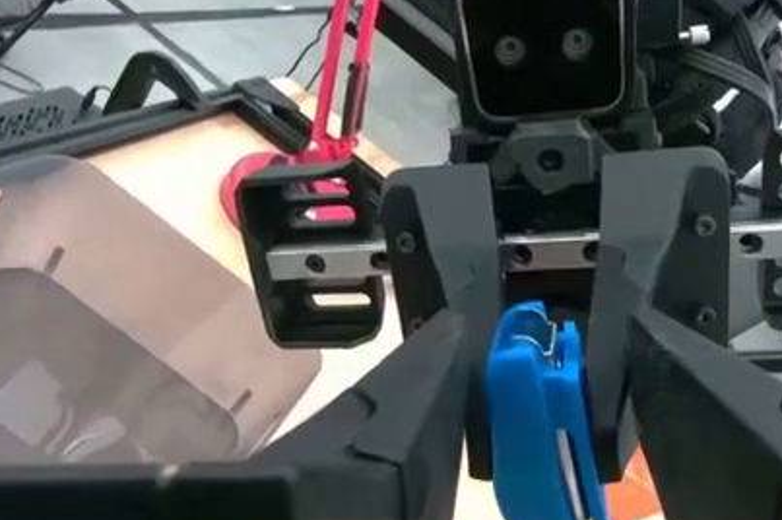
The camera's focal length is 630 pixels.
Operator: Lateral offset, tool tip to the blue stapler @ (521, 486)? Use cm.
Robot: left by 0.4 centimeters
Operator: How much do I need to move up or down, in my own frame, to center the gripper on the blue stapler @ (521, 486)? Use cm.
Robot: down by 1.9 centimeters
